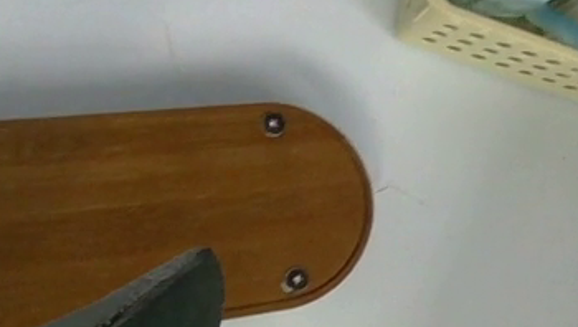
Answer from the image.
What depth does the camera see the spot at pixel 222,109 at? about 352 mm
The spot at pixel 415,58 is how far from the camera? about 400 mm
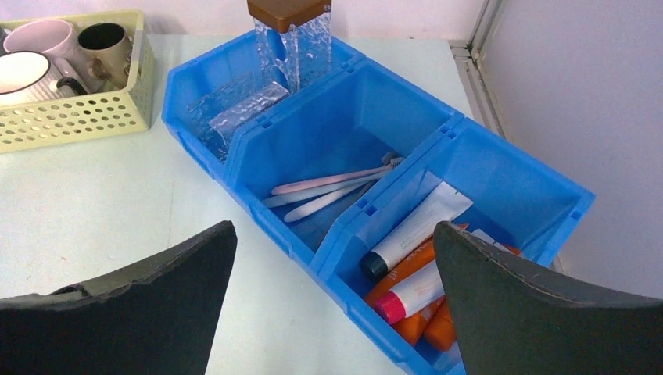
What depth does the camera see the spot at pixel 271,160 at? about 408 mm
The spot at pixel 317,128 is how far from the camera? about 437 mm
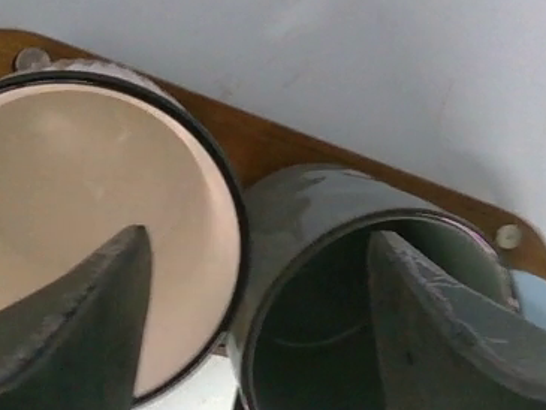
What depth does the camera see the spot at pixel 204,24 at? about 265 mm
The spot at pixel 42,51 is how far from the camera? about 228 mm
